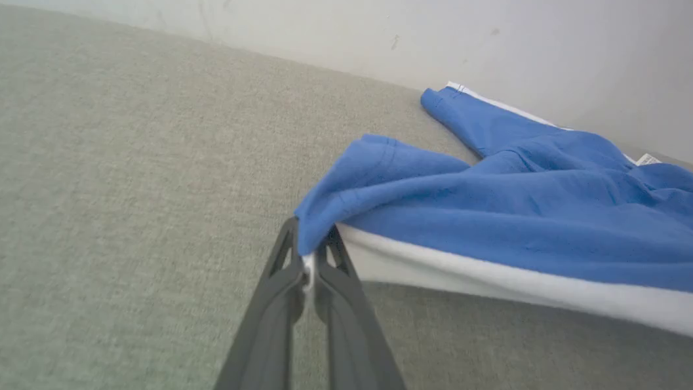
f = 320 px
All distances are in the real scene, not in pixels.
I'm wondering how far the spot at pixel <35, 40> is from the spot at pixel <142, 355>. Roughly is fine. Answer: 29 cm.
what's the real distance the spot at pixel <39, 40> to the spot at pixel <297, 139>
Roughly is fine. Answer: 24 cm.
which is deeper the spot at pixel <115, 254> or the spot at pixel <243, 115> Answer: The spot at pixel <243, 115>.
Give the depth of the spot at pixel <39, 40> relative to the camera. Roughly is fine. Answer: 24 cm.
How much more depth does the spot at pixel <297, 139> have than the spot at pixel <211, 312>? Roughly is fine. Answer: 9 cm.
